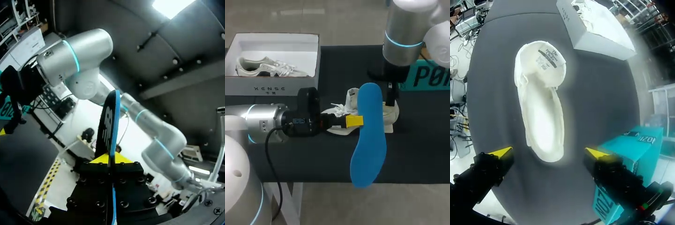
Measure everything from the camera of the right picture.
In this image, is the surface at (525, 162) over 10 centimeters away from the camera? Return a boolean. true
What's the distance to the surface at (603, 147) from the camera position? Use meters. It's about 0.29 meters away.
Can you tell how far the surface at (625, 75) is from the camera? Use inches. Maybe 15 inches.
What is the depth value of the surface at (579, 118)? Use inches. Around 12 inches.
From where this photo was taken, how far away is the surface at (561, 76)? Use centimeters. Its depth is about 13 centimeters.
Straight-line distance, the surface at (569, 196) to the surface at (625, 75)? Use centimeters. 56 centimeters or so.
